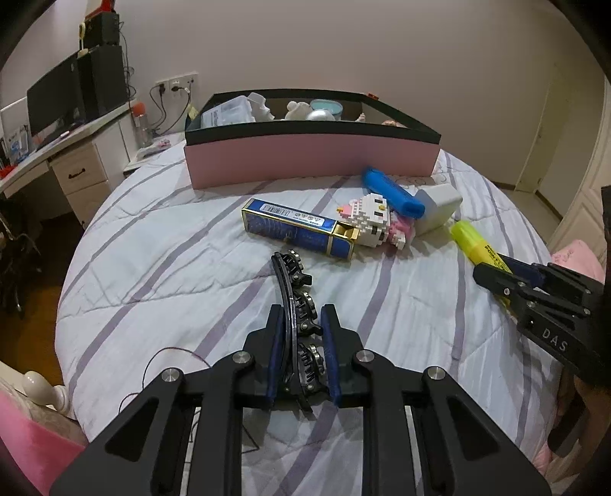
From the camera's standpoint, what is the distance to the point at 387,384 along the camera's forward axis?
6.2 centimetres

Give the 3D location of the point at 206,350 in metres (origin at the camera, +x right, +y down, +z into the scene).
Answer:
(-0.046, 0.049, 0.103)

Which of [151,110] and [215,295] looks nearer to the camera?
[215,295]

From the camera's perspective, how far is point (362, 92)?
1.149 metres

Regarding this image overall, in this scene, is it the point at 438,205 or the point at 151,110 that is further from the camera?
the point at 151,110

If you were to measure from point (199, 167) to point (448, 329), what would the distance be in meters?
0.232

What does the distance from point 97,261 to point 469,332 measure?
267mm

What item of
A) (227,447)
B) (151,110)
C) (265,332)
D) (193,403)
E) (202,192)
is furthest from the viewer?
(151,110)

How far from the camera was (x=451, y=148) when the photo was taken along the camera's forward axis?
1531 mm

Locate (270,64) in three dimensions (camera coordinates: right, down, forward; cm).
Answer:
(-15.3, -98.8, 94.7)

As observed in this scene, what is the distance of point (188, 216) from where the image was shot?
174 millimetres

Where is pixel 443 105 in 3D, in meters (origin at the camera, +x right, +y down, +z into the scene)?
(1.063, -1.076, 1.238)

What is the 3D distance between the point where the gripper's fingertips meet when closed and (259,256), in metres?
0.044

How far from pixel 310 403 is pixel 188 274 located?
0.102m

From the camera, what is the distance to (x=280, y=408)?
3.39 inches

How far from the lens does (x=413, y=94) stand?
1.175 m

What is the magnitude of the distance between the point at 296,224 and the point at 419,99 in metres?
1.681

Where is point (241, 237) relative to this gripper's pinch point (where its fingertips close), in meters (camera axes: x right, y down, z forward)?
(-0.040, -0.045, 0.029)

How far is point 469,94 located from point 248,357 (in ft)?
7.037

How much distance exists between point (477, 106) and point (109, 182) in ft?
8.200

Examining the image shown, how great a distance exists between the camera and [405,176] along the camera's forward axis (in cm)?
24.3

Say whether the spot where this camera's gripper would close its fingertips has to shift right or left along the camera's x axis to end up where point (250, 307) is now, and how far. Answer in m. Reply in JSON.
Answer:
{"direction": "left", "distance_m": 0.026}

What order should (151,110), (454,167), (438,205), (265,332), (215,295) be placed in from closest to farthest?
1. (265,332)
2. (215,295)
3. (438,205)
4. (454,167)
5. (151,110)

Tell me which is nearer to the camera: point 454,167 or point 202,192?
point 202,192

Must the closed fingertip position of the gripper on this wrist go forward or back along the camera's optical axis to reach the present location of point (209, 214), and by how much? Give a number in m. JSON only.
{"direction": "forward", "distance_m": 0.046}

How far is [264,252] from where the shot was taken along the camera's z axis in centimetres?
15.1

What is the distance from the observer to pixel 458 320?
118 millimetres
